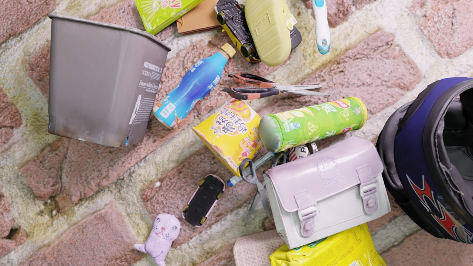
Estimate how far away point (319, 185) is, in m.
0.560
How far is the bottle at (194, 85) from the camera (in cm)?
72.7
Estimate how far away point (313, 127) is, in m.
0.617
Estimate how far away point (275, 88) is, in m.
0.697
